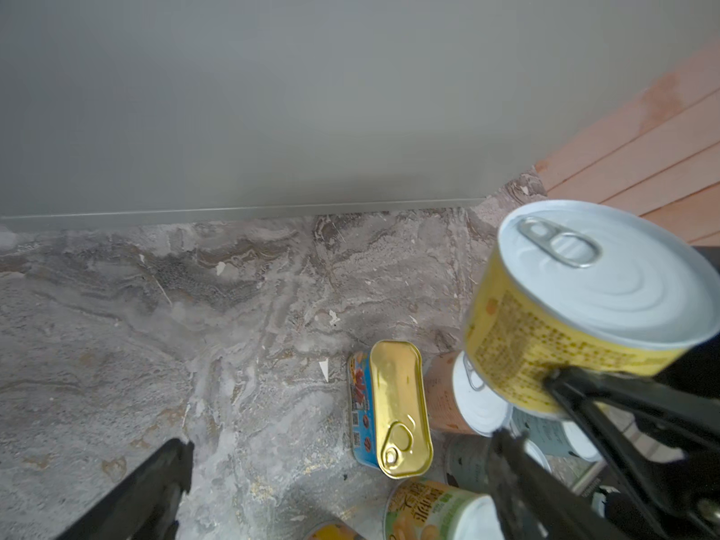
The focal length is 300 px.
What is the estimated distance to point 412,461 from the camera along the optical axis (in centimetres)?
24.5

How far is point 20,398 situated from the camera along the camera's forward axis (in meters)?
0.178

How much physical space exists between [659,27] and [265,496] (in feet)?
1.456

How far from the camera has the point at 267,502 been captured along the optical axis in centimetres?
22.7

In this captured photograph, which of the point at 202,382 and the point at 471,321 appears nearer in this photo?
the point at 471,321

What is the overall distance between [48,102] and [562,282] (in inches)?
9.55

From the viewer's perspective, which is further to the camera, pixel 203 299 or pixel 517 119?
pixel 517 119

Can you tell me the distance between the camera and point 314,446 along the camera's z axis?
25.7cm

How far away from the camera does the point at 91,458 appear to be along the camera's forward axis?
0.185 meters

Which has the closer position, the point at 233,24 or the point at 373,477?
the point at 233,24

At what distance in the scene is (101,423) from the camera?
0.194 meters

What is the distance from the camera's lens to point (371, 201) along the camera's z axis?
1.178 ft

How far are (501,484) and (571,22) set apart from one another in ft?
0.849

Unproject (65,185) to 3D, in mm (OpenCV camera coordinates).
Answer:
(-193, -52, 184)

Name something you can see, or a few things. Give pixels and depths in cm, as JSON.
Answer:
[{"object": "gold tin", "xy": [400, 411], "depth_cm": 25.6}]

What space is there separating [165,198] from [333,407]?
0.721ft

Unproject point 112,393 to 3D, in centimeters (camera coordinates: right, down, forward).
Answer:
(-17.8, 8.3, 20.2)

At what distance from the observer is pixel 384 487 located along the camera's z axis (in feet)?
0.903
